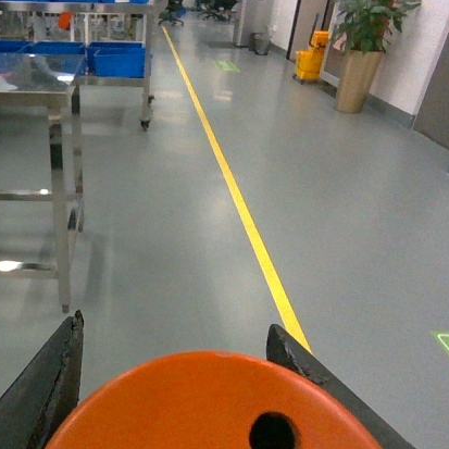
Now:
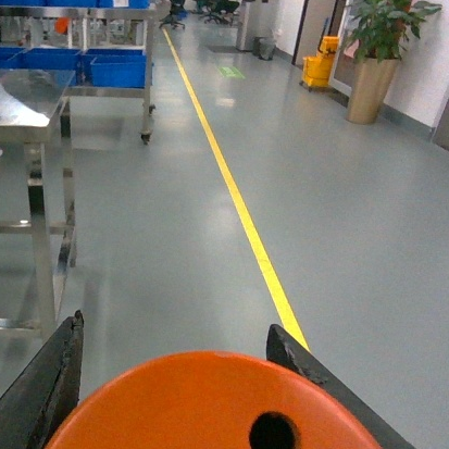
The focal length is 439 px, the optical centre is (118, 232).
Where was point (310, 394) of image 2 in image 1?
on the gripper
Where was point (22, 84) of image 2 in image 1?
[39, 64]
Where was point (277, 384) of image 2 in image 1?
on the gripper
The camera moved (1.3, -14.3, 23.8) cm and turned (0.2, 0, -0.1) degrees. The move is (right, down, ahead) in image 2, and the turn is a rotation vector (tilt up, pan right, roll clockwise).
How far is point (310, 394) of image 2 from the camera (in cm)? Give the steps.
In image 1: it moves with the camera, so can't triangulate
Estimated depth ≈ 7.1 cm
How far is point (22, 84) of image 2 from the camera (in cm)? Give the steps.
In image 1: (39, 64)
Lens distortion: small
Corrected for the turn = (39, 64) rotated by (-0.2, 0, 0.1) degrees = (39, 66)
Shift in y = 66 − 84 = -18 px
Pixels from centre = 66 − 232 = -166 px
Depth = (focal length × move down − pixels from centre × move ahead) ÷ shift = (439 × (-14.3) − (-166) × 23.8) ÷ (-18) = (-6277.7 − (-3950.8)) ÷ (-18) = -2326.9 ÷ (-18) = 129.3 cm
